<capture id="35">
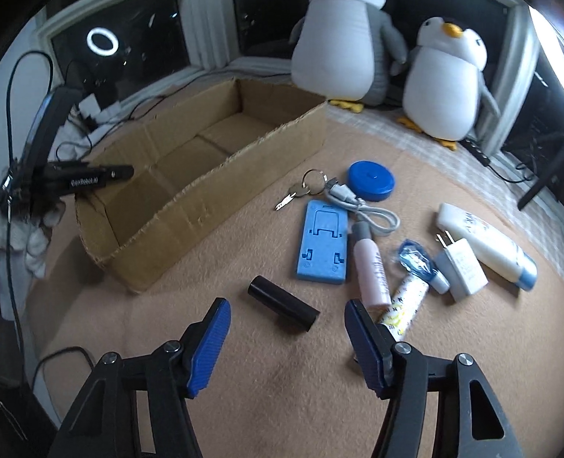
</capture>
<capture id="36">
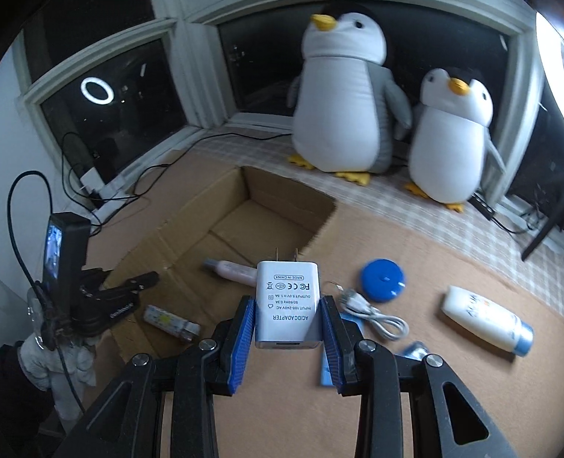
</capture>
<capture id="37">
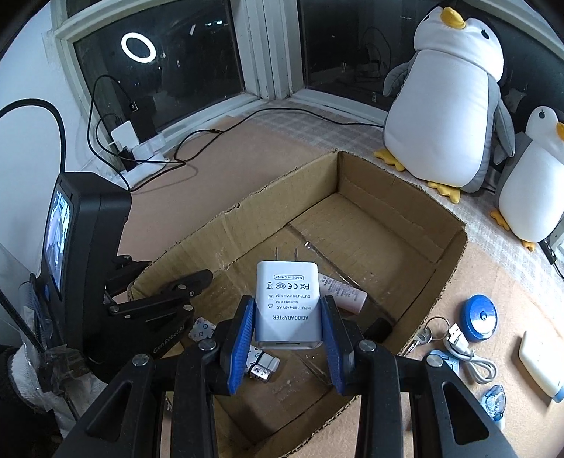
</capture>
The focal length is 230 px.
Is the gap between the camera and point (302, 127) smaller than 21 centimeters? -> No.
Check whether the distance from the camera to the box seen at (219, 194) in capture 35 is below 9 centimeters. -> No.
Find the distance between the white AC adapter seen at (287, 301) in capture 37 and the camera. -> Depth: 11.3 centimeters.
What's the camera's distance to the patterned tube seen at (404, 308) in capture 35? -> I'd estimate 14.1 centimeters.
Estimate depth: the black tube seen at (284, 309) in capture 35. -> About 14.6 centimeters.
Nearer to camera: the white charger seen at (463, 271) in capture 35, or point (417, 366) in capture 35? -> I'd say point (417, 366) in capture 35.
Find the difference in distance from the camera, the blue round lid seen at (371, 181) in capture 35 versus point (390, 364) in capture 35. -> It's 14.8 centimeters farther away.
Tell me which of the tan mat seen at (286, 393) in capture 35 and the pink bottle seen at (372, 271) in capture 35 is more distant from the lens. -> The more distant is the pink bottle.
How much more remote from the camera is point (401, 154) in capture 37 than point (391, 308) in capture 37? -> Roughly 11.3 centimeters.
